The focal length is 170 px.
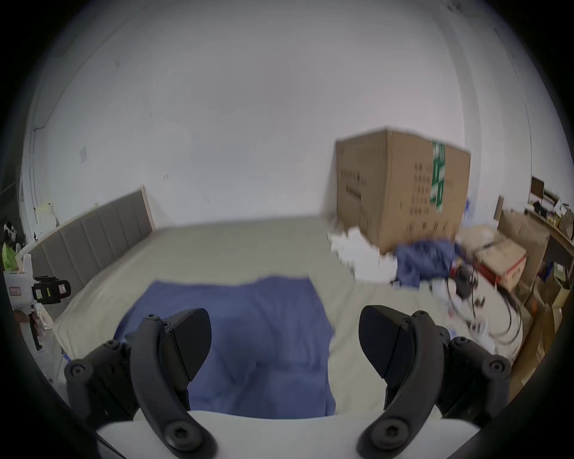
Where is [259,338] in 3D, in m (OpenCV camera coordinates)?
(-0.069, 0.273, 0.367)

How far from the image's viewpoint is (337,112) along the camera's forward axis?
90.1 cm

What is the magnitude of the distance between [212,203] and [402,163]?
3.801 ft

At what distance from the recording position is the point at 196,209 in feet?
3.808

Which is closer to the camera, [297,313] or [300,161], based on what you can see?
[297,313]

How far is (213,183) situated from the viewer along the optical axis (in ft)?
3.579

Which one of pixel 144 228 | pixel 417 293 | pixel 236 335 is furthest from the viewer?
pixel 144 228

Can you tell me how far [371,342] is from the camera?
0.260 feet

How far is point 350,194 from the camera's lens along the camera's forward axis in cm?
85.8

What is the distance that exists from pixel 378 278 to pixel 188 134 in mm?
1367

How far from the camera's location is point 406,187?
501 millimetres

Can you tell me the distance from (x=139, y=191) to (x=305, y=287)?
1418 millimetres

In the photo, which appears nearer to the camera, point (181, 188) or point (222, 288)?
point (222, 288)

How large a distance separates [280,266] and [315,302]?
22.8cm

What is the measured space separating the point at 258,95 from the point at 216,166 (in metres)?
0.553

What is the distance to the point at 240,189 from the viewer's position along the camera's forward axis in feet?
3.641

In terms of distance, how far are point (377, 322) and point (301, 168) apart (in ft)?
3.558

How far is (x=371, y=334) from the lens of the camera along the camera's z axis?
0.082 m

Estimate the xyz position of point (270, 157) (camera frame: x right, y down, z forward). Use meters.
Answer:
(-0.111, -0.466, 1.034)

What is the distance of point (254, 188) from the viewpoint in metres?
1.111

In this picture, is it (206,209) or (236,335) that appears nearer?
(236,335)

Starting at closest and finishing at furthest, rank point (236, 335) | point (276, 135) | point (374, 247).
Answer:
point (236, 335) < point (374, 247) < point (276, 135)

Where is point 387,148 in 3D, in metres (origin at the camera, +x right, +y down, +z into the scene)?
(0.330, -0.269, 0.459)
